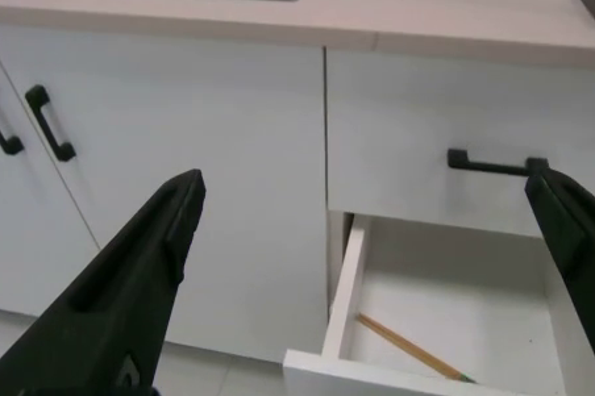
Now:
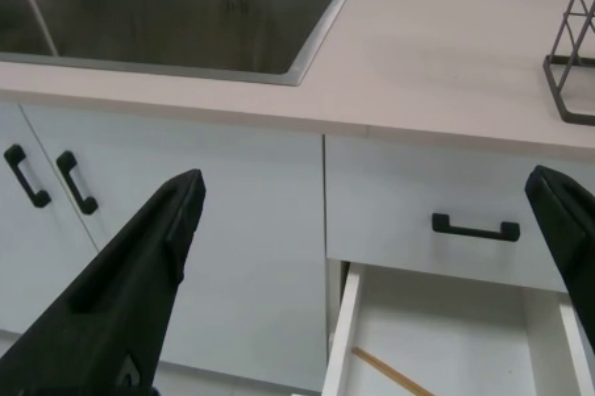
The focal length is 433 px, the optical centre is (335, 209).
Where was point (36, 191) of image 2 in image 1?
[7, 136]
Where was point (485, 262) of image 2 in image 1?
[506, 209]
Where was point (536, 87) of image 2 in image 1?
[568, 3]
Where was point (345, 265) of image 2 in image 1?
[349, 217]
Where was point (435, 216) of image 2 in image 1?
[450, 152]
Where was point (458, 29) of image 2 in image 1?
out of view
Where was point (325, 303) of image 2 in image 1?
[327, 264]
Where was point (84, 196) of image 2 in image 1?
[60, 141]
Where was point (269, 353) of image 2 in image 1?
[265, 326]
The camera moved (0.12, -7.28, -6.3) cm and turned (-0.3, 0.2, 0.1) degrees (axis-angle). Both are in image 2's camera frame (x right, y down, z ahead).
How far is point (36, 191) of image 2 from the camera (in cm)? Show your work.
Match in image 1: (7, 136)
Lens distortion: small
Corrected for the turn = (7, 136) rotated by (0.3, -0.2, -0.1) degrees = (4, 134)
Shift in y = 134 − 191 = -57 px
Pixels from centre = 134 − 209 = -75 px
Depth = (focal length × move down − pixels from centre × move ahead) / shift = (433 × (-7.28) − (-75) × (-6.3)) / (-57) = (-3152.24 − 472.5) / (-57) = -3624.74 / (-57) = 63.6 cm
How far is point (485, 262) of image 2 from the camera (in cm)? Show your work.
Match in image 1: (506, 209)
Lens distortion: small
Corrected for the turn = (506, 209) rotated by (0.3, -0.2, -0.1) degrees = (504, 206)
Shift in y = 206 − 262 = -56 px
Pixels from centre = 206 − 209 = -3 px
Depth = (focal length × move down − pixels from centre × move ahead) / shift = (433 × (-7.28) − (-3) × (-6.3)) / (-56) = (-3152.24 − 18.9) / (-56) = -3171.14 / (-56) = 56.6 cm
